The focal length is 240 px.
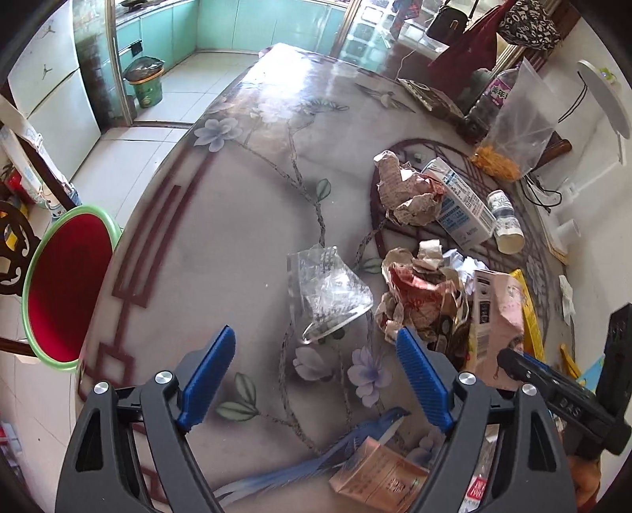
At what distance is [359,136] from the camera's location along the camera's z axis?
11.86 inches

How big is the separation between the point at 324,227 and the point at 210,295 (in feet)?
0.40

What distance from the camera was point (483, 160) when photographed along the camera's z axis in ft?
1.19

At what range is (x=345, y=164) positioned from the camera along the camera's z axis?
0.27 meters

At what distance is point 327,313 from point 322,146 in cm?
20.3

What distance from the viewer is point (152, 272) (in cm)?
17.3

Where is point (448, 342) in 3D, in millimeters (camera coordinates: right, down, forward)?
(109, 63, 172)

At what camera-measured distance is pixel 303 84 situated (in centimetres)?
32.6

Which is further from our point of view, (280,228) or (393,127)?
(393,127)

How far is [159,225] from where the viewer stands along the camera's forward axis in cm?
18.8

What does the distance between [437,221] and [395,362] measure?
182 millimetres

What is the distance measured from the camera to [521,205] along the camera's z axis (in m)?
0.40

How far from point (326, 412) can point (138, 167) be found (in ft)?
4.68

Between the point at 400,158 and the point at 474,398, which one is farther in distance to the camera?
the point at 400,158

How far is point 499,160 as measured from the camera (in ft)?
1.17

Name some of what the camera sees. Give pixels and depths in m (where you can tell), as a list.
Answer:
- small tan box (379, 474)
- crumpled clear plastic cup (332, 292)
- bottle (494, 95)
- flowered table (237, 205): 0.215 m
- green bin (146, 85)
- white-blue milk carton (462, 201): 0.230 m

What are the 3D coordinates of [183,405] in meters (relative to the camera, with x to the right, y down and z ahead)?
(-0.045, 0.047, 0.062)

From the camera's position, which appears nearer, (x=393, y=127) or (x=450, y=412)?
(x=450, y=412)
